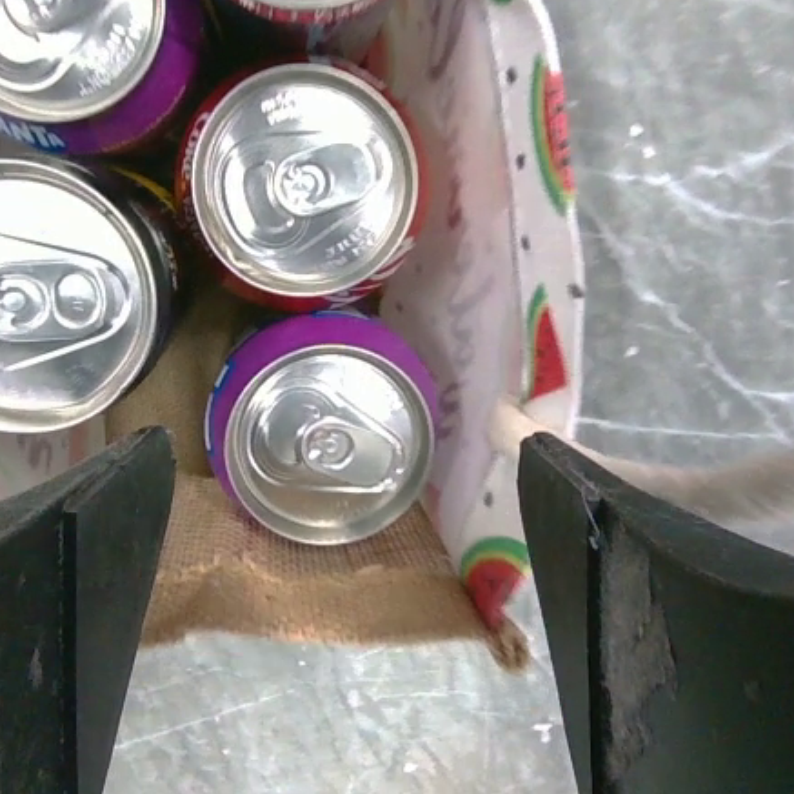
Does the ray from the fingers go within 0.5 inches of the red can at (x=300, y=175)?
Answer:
no
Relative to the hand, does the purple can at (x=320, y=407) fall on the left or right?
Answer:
left
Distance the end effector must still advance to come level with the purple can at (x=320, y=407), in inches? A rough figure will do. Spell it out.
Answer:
one inch
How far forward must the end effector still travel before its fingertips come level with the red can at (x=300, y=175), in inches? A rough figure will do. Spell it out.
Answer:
two inches
